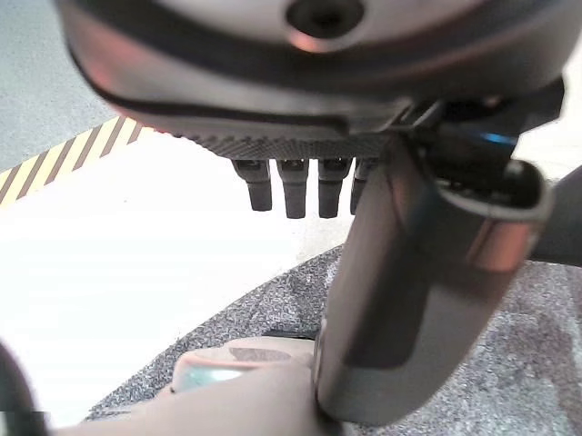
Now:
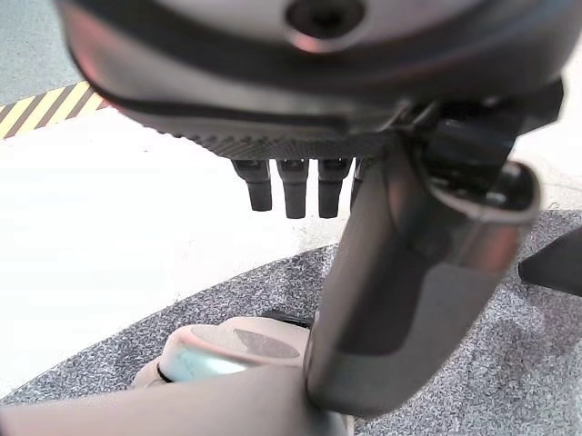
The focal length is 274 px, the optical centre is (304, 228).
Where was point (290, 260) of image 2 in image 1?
[280, 278]
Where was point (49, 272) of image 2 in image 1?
[52, 334]
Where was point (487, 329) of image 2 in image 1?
hidden
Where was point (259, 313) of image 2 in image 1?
[259, 335]
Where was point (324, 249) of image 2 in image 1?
[310, 262]
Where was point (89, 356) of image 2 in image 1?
[104, 408]
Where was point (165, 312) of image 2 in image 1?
[169, 351]
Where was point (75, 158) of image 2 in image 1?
[59, 221]
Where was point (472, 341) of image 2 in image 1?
hidden
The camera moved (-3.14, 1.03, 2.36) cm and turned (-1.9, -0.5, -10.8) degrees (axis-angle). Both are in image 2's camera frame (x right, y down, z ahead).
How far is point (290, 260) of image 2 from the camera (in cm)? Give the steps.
In image 1: (280, 278)
Lens distortion: small
Corrected for the turn = (280, 278) rotated by (1.9, 0.5, 10.8) degrees = (274, 264)
Parallax in x = 274 - 290 = -16 px
Pixels from centre = 274 - 304 = -30 px
Depth = (focal length * move right - pixels from centre * move ahead) / parallax = (274 * (-3.14) - (-30) * 2.36) / (-16) = (-860.36 - (-70.8)) / (-16) = -789.56 / (-16) = 49.3 cm
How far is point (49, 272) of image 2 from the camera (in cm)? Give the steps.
In image 1: (52, 334)
Lens distortion: small
Corrected for the turn = (52, 334) rotated by (1.9, 0.5, 10.8) degrees = (44, 275)
Parallax in x = 44 - 49 = -5 px, too small to triangulate
Estimated depth: about 46.7 cm
